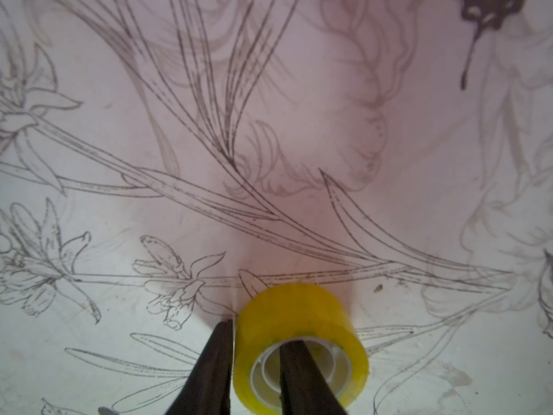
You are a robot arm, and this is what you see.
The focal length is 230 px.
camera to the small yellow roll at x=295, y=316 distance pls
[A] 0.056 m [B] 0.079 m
B
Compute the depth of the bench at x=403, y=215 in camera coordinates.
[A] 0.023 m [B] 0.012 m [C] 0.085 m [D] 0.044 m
C
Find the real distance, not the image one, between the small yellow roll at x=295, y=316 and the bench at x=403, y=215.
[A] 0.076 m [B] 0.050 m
B
